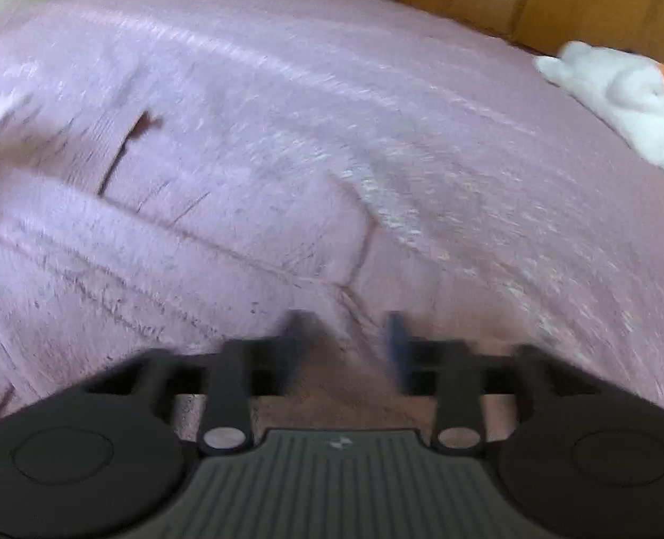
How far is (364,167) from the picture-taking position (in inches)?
11.53

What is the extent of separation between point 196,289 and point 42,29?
0.589 m

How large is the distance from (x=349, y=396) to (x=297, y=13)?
709 mm

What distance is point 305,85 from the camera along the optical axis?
0.388 m

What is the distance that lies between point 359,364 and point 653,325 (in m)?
0.252

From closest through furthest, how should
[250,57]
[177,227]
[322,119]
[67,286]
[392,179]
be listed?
[67,286] → [177,227] → [392,179] → [322,119] → [250,57]

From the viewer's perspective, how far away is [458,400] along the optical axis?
0.233 ft

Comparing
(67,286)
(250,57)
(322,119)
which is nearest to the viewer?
(67,286)

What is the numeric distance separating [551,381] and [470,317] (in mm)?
133

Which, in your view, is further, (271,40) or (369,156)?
(271,40)

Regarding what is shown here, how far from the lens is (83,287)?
0.174 meters

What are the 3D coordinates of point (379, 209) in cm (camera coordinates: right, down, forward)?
(3.2, -4.0, 25.9)

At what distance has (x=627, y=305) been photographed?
248 millimetres

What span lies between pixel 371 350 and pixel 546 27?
8.574ft

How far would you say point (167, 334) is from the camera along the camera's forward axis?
0.169m

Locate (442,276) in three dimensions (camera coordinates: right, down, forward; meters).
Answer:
(0.065, 0.004, 0.226)

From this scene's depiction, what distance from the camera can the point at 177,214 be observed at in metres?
0.222

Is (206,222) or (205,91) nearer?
(206,222)

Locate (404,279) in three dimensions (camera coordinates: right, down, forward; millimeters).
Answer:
(40, 5, 219)

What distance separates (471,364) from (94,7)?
2.594 ft

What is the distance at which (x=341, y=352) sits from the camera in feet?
0.590

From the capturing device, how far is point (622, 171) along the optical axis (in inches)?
18.08

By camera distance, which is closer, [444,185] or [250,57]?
[444,185]
